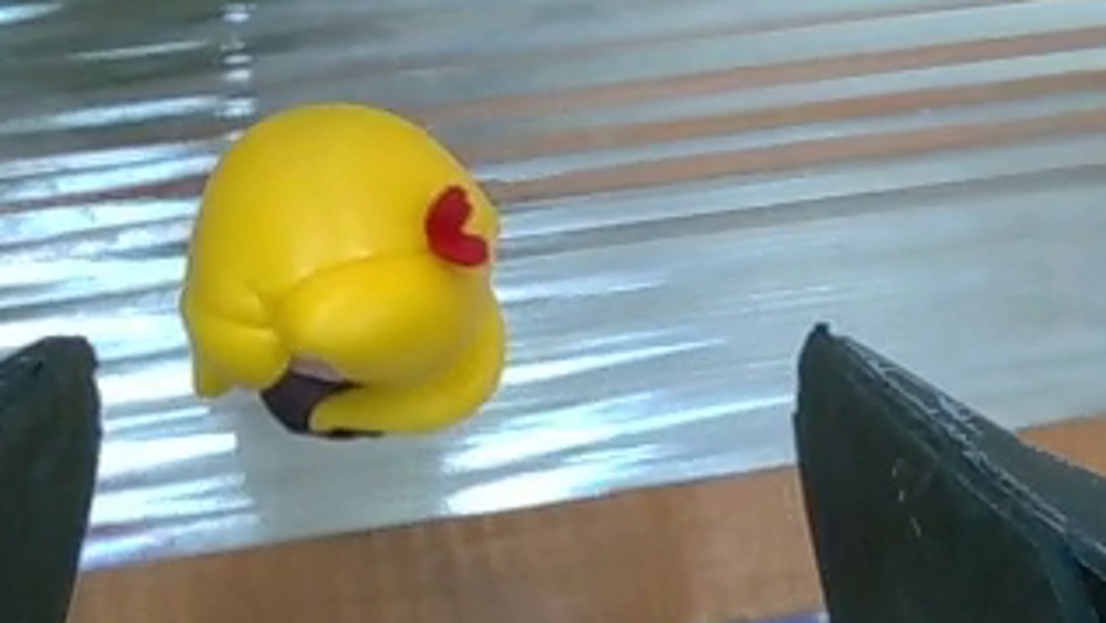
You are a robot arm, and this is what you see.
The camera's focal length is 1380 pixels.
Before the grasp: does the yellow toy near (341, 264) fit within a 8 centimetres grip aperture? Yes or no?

yes

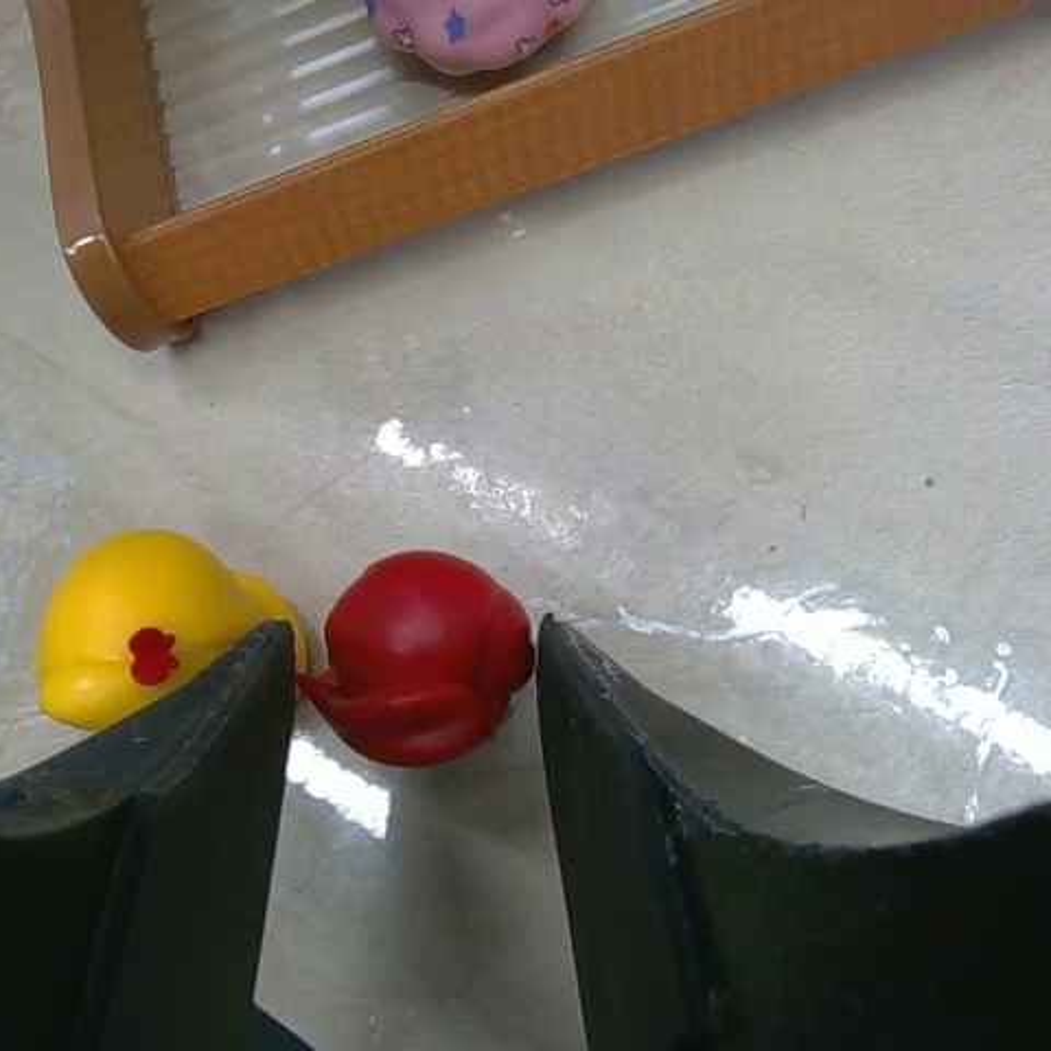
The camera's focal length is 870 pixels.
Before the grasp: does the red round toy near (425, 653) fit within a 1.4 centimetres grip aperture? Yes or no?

no

